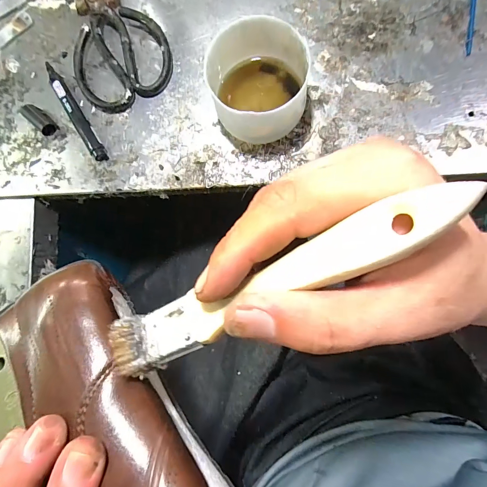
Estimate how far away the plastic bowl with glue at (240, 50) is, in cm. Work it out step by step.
Edges: (256, 15), (256, 144)
Actual span across the view ≈ 12.3 cm
Apparent span = 144 - 15 = 129 px
Focal length ≈ 310 px
Distance from the camera = focal length * actual span / apparent span = 310 * 12.3 / 129 = 29.6 cm
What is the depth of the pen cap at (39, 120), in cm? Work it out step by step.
Edges: (24, 105), (55, 133)
Actual span across the view ≈ 4.6 cm
Apparent span = sqrt((55 - 24)^2 + (133 - 105)^2) = 42 px
Distance from the camera = focal length * actual span / apparent span = 310 * 4.6 / 42 = 34.0 cm
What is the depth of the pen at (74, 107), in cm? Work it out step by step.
Edges: (45, 62), (105, 160)
Actual span across the view ≈ 12.5 cm
Apparent span = sqrt((105 - 45)^2 + (160 - 62)^2) = 115 px
Distance from the camera = focal length * actual span / apparent span = 310 * 12.5 / 115 = 33.7 cm
